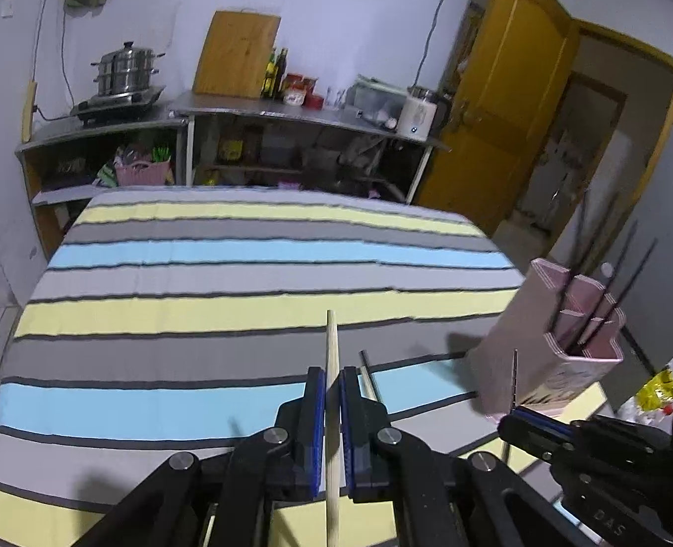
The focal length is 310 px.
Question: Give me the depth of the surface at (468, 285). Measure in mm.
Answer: 435

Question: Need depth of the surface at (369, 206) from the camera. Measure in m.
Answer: 0.55

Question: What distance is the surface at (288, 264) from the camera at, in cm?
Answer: 36

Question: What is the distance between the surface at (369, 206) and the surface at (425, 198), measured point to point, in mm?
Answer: 1134

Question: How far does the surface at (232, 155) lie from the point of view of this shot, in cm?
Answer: 130

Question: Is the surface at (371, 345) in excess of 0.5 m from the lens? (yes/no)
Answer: No

